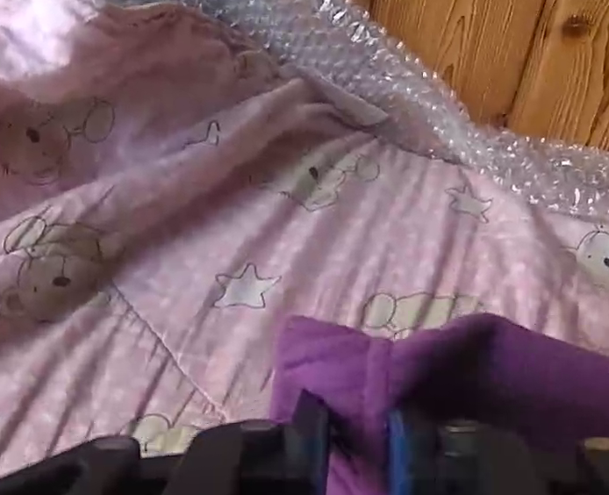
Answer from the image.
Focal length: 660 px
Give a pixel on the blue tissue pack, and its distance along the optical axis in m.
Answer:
I don't see the blue tissue pack anywhere in the frame.
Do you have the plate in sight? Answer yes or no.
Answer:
no
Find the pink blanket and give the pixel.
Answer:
(72,282)
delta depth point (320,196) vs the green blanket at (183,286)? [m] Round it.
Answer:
I don't see the green blanket anywhere in the frame.
